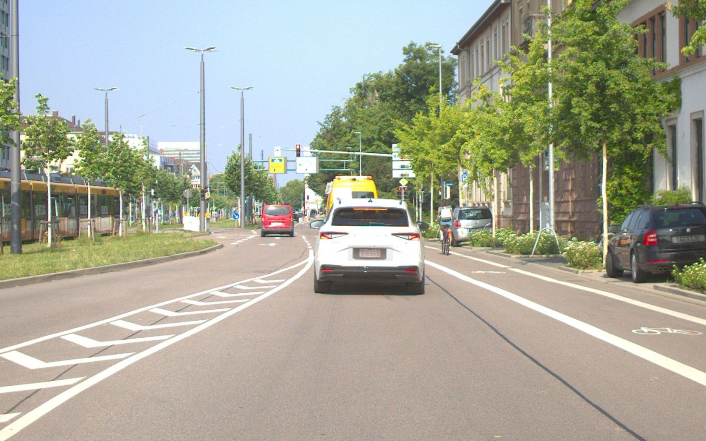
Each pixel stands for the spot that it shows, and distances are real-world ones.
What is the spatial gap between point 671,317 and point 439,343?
6.07 m

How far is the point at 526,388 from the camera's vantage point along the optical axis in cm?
1260

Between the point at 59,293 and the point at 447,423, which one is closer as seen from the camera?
the point at 447,423

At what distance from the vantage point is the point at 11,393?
11.9m

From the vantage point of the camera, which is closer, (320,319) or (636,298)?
(320,319)

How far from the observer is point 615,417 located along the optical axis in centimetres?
1095

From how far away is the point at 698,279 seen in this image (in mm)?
24560

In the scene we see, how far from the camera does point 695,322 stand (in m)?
20.9

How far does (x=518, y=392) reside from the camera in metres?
12.3

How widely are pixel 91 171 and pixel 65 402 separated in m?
52.8

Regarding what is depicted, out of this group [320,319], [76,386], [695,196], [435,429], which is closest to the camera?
[435,429]

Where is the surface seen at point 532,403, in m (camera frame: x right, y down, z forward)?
(1.44, 1.46, 11.54)

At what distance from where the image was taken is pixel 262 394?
1196 centimetres

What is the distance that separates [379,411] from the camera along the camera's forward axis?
11.0m

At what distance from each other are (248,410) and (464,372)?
3.28 meters

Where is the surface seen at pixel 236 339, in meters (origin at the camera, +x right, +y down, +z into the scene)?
(-1.40, 1.42, 17.20)

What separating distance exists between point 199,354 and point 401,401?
4.23 meters

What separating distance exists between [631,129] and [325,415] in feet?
79.6

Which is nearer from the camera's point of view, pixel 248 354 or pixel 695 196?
pixel 248 354

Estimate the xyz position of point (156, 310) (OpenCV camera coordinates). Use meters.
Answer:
(-2.97, 1.35, 21.71)

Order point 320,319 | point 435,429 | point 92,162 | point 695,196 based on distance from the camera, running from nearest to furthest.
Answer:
1. point 435,429
2. point 320,319
3. point 695,196
4. point 92,162

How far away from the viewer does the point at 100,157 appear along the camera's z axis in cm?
6267

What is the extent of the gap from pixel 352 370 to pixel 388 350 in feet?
6.68
